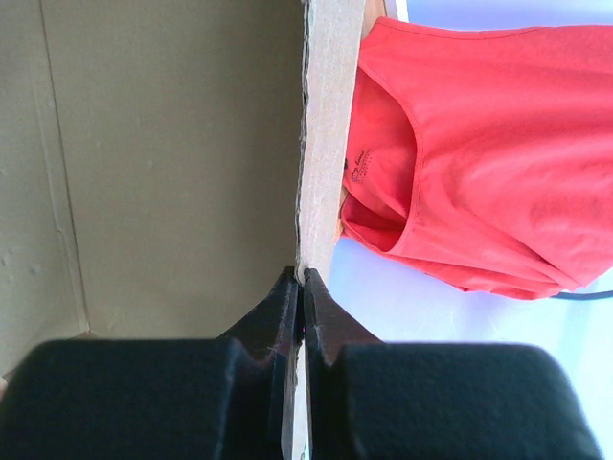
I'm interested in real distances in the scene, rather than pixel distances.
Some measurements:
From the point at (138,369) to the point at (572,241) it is 541 millimeters.
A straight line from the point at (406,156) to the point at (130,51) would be 394 millimeters long.
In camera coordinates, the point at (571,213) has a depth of 437 millimeters.
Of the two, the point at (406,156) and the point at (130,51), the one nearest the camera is the point at (130,51).
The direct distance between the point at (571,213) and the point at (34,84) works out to 525 millimeters.
